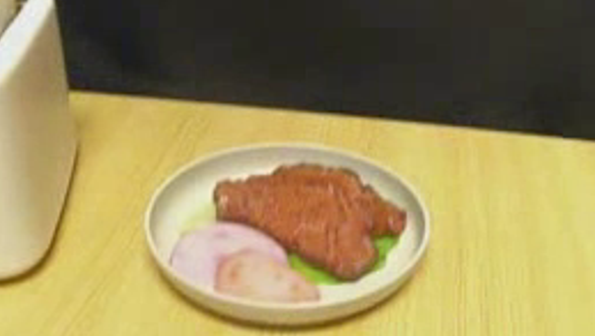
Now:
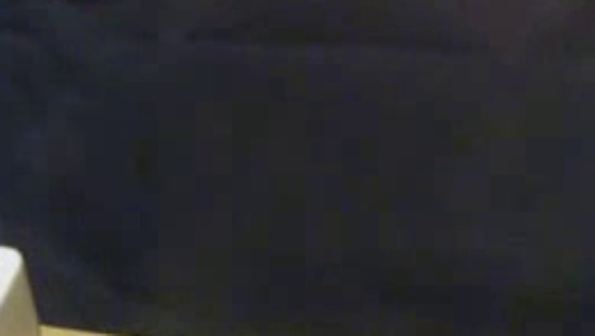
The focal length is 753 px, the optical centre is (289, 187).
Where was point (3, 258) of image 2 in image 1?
out of view
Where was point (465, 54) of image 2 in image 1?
out of view
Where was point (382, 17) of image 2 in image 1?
out of view
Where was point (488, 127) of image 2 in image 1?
out of view
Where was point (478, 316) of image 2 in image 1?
[488, 95]
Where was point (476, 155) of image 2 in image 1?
out of view
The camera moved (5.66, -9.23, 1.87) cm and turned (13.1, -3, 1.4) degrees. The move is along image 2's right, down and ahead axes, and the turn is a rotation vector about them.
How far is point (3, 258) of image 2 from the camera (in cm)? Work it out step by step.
Same point in image 1: out of view, so can't triangulate
Estimated depth ≈ 56.3 cm
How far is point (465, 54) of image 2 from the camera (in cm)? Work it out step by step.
Same point in image 1: out of view, so can't triangulate
Estimated depth ≈ 66.0 cm
